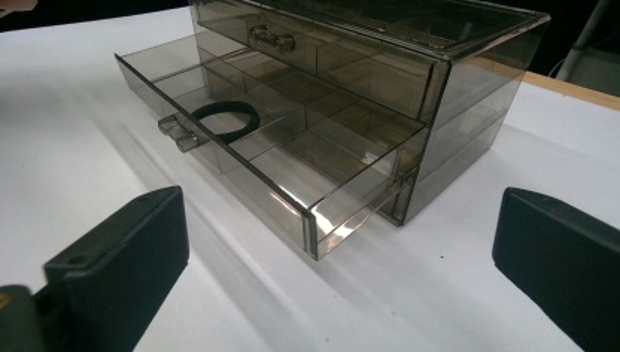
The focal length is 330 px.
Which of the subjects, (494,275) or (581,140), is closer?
(494,275)

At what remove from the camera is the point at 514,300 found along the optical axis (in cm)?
16.4

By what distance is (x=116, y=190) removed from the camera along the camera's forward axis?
0.22 metres

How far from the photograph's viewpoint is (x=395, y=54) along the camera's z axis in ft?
0.50

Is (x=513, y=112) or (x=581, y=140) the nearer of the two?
(x=581, y=140)

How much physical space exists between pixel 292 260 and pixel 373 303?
0.158 ft

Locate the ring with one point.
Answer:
(227, 121)

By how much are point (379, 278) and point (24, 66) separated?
46.6cm

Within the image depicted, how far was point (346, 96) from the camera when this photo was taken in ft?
0.61

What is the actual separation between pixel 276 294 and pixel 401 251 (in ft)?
0.25

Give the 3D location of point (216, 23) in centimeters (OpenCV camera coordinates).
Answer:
(-7.4, -12.1, 25.6)

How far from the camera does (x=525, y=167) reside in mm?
250

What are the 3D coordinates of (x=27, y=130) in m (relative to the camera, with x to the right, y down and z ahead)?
(-0.242, -0.039, 0.277)

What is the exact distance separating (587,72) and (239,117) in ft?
5.67

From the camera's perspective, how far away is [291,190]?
0.22m

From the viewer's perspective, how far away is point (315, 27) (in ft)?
0.60

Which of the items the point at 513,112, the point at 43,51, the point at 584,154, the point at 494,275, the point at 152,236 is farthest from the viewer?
the point at 43,51

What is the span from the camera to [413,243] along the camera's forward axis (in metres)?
0.19
